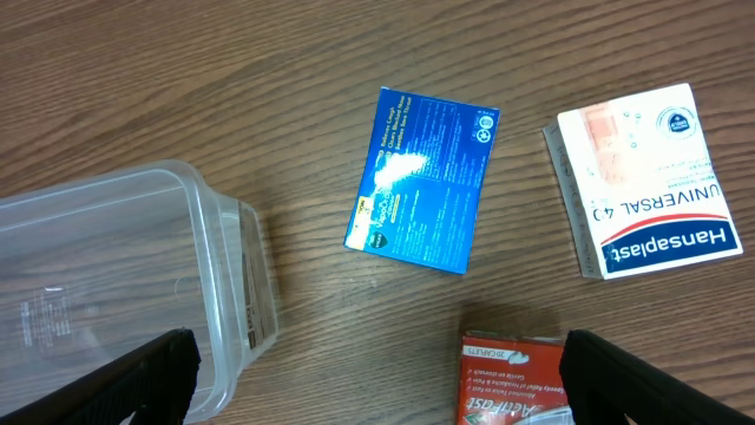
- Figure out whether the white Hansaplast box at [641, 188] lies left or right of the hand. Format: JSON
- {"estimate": "right"}
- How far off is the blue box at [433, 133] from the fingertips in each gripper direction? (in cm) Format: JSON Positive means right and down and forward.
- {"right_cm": 3.8, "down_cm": -1.2, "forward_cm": 18.2}
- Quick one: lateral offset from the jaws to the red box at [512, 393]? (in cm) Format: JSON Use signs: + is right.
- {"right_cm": 8.3}
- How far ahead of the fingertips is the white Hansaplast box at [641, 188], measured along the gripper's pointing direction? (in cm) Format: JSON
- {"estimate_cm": 14.4}
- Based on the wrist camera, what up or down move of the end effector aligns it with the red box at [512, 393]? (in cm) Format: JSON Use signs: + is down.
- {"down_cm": 12.5}
